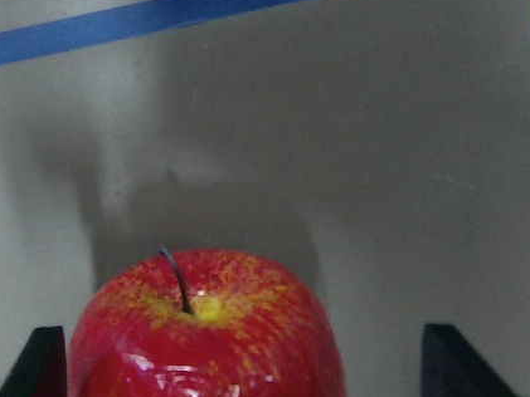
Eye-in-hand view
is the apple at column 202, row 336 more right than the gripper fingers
No

